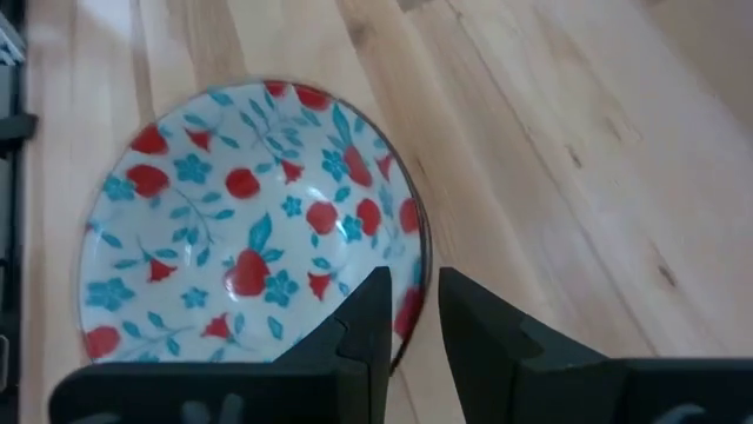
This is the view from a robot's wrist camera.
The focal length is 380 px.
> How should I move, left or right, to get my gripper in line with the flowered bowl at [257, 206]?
Left.
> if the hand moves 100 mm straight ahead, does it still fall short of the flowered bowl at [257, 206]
No.
